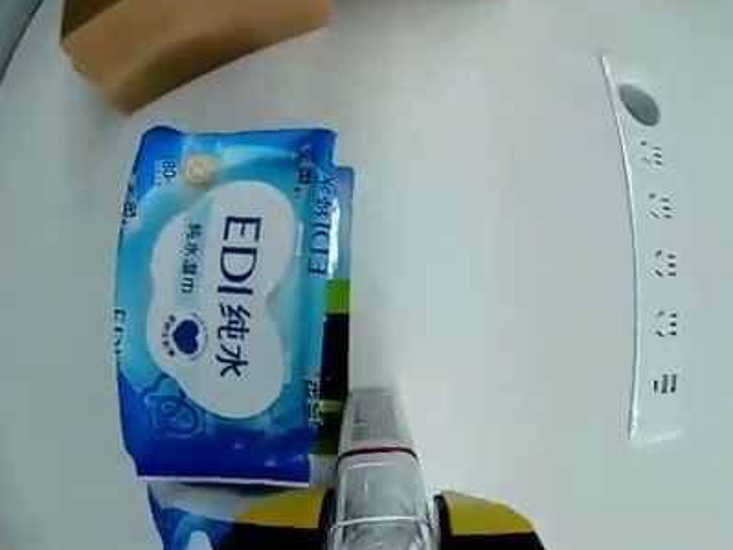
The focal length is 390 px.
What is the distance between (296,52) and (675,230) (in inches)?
11.51

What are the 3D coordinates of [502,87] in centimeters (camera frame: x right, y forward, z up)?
(8.8, 22.4, 12.6)

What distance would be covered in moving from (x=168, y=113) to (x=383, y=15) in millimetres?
160

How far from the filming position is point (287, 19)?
205 millimetres

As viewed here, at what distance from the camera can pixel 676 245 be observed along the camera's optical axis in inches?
8.48

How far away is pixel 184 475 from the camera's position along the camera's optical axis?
158 mm

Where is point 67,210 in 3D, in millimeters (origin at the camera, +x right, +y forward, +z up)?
(-210, 210, 50)

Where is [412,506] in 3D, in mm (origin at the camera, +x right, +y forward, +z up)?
(12, 87, -60)

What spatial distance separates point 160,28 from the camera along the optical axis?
163 mm

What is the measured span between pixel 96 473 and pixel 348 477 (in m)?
0.211

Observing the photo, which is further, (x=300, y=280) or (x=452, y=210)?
(x=452, y=210)

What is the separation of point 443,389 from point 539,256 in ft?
0.312

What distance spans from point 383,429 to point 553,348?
0.125 meters

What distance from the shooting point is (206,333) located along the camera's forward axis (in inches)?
6.58

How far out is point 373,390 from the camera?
197mm

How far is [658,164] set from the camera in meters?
0.222

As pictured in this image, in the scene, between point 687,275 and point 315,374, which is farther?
point 687,275

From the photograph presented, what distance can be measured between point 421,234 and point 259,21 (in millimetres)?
168

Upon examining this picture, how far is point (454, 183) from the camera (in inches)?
8.48

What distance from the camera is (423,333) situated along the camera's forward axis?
20.6 cm
